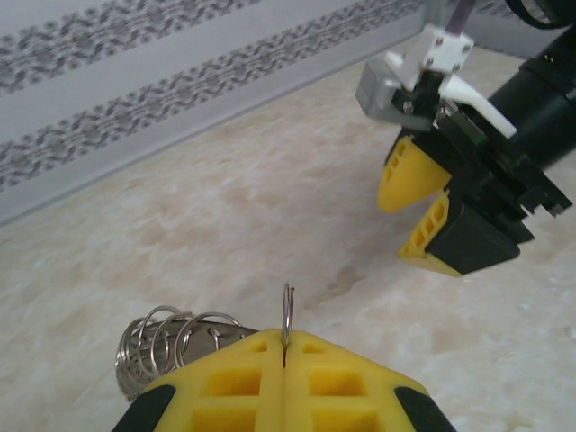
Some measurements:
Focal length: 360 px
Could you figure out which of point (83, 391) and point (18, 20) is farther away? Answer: Point (18, 20)
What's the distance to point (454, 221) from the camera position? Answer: Around 0.197 m
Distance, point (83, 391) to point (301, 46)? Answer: Around 0.703 m
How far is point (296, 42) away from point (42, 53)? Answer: Around 0.454 m
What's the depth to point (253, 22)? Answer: Around 0.659 m
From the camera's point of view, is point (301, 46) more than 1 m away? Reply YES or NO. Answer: NO
